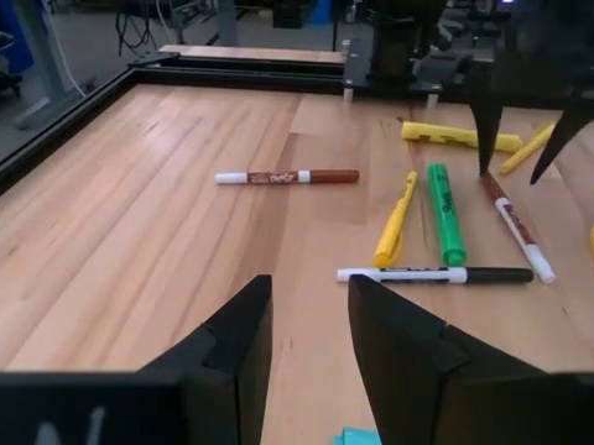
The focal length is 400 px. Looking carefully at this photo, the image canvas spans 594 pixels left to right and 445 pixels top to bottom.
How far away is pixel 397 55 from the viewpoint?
0.508 meters

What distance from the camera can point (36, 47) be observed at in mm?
2328

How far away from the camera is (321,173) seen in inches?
15.05

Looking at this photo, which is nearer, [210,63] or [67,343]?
[67,343]

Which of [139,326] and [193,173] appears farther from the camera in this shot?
[193,173]

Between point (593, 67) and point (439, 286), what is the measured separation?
6.82 inches

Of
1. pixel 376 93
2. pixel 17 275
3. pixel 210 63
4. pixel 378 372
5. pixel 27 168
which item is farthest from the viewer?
pixel 210 63

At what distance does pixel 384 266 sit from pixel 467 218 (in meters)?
0.100

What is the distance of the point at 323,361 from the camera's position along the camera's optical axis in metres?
0.240

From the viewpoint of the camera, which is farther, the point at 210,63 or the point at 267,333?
the point at 210,63

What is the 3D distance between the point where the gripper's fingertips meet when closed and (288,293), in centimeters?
17.2

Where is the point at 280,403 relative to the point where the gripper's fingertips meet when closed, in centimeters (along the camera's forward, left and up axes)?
(10.9, 1.4, -8.0)

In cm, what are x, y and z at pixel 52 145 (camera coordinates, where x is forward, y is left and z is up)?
(42.2, 26.7, 8.4)

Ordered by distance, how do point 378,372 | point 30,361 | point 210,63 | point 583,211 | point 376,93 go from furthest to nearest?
1. point 210,63
2. point 376,93
3. point 583,211
4. point 30,361
5. point 378,372

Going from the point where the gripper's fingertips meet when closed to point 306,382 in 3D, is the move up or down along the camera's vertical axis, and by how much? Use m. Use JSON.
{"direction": "down", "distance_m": 0.072}

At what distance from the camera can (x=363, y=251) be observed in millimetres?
314

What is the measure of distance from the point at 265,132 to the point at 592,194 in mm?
326

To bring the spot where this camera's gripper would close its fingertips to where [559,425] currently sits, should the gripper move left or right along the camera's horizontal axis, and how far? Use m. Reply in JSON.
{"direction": "right", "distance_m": 0.021}

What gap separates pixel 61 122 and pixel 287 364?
1.265ft

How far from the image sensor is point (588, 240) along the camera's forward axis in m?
0.327

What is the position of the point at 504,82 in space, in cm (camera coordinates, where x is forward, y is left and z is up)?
(28.5, -14.4, 9.8)

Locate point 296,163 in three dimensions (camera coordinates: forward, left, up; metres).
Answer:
(0.411, 0.001, 0.060)

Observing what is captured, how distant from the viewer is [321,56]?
647 millimetres

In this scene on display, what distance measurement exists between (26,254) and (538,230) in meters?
0.413

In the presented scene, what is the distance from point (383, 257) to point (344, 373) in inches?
3.86

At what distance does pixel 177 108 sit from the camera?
0.512 meters

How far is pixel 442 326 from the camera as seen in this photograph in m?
0.076
